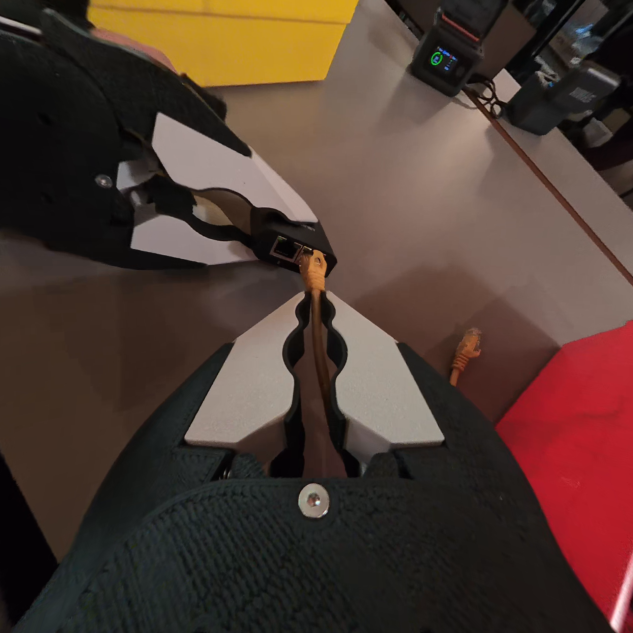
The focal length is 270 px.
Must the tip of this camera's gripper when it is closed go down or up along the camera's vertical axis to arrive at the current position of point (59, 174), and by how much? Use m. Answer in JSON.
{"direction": "up", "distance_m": 0.043}

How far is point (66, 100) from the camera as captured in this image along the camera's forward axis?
9.2 centimetres

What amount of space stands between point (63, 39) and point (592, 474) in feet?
0.86

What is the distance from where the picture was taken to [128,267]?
0.15 meters

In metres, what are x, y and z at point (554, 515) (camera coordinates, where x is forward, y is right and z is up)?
(0.114, 0.102, -0.085)

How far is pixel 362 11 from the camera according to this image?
0.37 m

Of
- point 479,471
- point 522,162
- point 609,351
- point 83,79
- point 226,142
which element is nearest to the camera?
point 479,471

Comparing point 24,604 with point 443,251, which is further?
point 443,251

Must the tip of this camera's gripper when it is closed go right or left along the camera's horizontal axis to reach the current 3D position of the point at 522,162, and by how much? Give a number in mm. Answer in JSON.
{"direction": "right", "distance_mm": 290}

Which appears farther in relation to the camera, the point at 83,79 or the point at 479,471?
the point at 83,79

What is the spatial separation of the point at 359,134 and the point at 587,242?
1.114 ft

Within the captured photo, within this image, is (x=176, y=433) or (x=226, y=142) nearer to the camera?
(x=176, y=433)

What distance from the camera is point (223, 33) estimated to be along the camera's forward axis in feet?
0.65

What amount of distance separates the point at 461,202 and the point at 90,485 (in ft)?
1.25

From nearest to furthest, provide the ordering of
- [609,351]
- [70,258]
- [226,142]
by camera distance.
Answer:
1. [226,142]
2. [70,258]
3. [609,351]

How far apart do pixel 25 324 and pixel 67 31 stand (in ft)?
0.43

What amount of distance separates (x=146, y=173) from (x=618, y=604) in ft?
0.81

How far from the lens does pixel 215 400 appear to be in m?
0.07

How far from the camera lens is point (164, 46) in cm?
18.7

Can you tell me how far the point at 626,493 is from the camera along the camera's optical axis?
0.10 m

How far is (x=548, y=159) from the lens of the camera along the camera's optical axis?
1.322 ft

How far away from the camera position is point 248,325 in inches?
6.88

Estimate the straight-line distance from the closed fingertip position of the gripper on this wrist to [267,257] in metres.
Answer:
0.04

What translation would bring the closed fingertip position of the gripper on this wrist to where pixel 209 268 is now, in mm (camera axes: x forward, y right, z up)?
(26, -72, 19)

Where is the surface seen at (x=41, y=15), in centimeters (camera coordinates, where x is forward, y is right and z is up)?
(8.0, -8.3, 9.1)

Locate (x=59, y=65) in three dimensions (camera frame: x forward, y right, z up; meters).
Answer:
(0.086, -0.083, 0.082)

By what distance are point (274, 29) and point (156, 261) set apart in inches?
8.52
